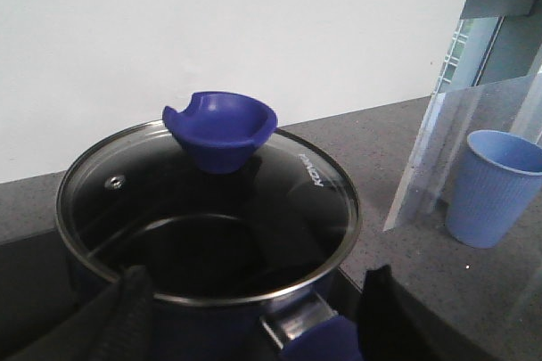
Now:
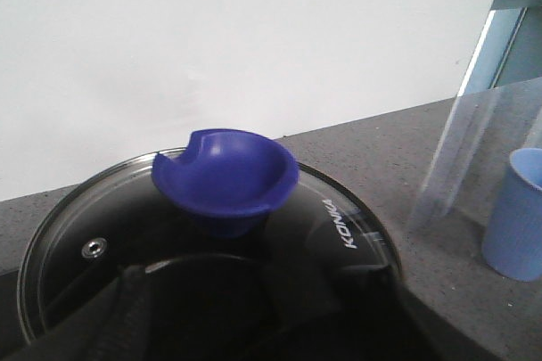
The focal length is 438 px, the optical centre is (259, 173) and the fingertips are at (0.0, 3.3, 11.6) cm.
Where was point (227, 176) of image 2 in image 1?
[221, 126]
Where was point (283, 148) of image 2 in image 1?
[265, 106]
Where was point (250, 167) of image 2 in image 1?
[240, 118]
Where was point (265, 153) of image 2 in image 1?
[251, 110]
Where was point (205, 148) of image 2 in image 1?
[203, 105]
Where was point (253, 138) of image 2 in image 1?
[242, 99]
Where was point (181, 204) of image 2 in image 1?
[185, 137]
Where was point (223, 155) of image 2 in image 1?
[218, 110]
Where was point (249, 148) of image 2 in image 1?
[239, 106]
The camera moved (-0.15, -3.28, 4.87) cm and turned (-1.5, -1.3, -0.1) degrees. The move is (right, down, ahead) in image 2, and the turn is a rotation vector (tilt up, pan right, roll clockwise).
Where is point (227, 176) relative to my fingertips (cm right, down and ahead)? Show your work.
Match in image 1: (221, 126)
Lens distortion: small
Without the rotation = (221, 126) rotated by (1.5, 1.3, 0.1) degrees = (231, 114)
Disparity in y = 114 - 176 = -62 px
Pixels from centre = 114 - 173 = -59 px
Depth = (focal length * move down - pixels from centre * move ahead) / disparity = (438 * (-3.28) - (-59) * 4.87) / (-62) = (-1436.64 - (-287.33)) / (-62) = -1149.31 / (-62) = 18.5 cm
Right of the camera = (x - centre x) * depth / focal length = (227 - 259) * 18.5 / 438 = -1.4 cm
Down from the camera = (y - centre y) * depth / focal length = (176 - 173) * 18.5 / 438 = 0.1 cm
From the fingertips = (right, down, depth) - fingertips = (-1.4, 0.1, 18.5) - (0.0, 3.3, 11.6) = (-1.4, -3.2, 6.9) cm
Between the fingers? no
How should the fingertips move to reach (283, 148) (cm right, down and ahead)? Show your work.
Match in image 1: (265, 106)
Lens distortion: small
Without the rotation = (265, 106) rotated by (1.5, 1.3, 0.1) degrees = (275, 94)
Disparity in y = 94 - 148 = -54 px
Pixels from centre = 94 - 173 = -79 px
Depth = (focal length * move down - pixels from centre * move ahead) / disparity = (438 * (-3.28) - (-79) * 4.87) / (-54) = (-1436.64 - (-384.73)) / (-54) = -1051.91 / (-54) = 19.5 cm
Right of the camera = (x - centre x) * depth / focal length = (283 - 259) * 19.5 / 438 = 1.1 cm
Down from the camera = (y - centre y) * depth / focal length = (148 - 173) * 19.5 / 438 = -1.1 cm
From the fingertips = (right, down, depth) - fingertips = (1.1, -1.1, 19.5) - (0.0, 3.3, 11.6) = (1.1, -4.4, 7.9) cm
Between the fingers? no
